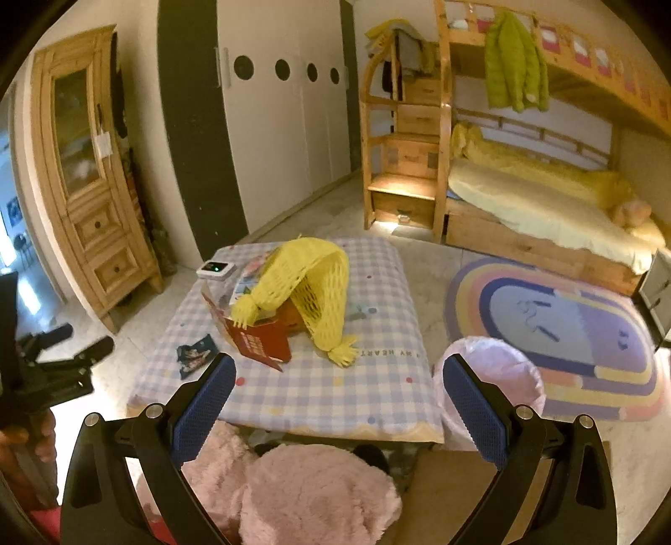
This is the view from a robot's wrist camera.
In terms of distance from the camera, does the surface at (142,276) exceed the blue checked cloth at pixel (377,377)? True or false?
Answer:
True.
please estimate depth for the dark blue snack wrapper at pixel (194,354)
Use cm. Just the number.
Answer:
35.9
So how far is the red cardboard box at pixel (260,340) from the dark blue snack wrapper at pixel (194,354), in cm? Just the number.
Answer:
14.0
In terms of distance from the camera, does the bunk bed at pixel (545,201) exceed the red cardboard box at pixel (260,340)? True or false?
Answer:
True.
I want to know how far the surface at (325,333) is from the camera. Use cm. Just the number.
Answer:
31.9
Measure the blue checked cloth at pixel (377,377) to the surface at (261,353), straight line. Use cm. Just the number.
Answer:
16.3
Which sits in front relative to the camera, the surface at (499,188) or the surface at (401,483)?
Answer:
surface at (401,483)
